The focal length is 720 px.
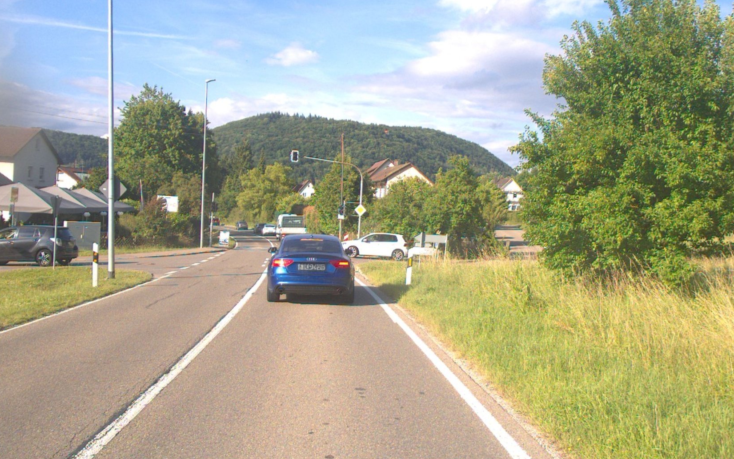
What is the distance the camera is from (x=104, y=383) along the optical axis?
23.0 ft

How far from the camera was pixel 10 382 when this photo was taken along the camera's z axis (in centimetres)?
702

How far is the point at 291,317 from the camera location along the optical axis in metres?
12.5

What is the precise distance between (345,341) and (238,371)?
7.61 feet

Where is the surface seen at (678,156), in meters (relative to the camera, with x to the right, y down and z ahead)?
(5.91, -1.32, 13.64)

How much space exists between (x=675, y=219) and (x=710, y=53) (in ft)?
15.0

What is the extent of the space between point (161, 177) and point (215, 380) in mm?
66688

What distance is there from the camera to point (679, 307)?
1127 cm

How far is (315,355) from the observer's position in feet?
28.3

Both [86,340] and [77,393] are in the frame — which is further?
[86,340]

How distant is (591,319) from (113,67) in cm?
1551

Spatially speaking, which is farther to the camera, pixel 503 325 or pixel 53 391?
pixel 503 325

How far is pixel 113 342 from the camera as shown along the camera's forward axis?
374 inches

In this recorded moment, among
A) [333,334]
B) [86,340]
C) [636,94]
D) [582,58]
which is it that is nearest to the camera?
[86,340]

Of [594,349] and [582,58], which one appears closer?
[594,349]

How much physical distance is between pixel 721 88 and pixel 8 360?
12.9 m

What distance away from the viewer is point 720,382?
6.69 metres

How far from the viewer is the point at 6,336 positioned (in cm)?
968

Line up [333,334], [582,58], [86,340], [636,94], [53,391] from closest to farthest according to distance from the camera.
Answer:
[53,391]
[86,340]
[333,334]
[636,94]
[582,58]

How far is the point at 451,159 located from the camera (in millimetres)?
47564

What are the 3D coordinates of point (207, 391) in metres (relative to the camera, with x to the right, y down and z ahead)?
(-1.47, 1.42, 6.61)

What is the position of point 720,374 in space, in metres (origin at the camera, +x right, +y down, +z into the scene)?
(3.28, 1.28, 6.66)

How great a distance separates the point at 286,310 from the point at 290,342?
12.6 ft
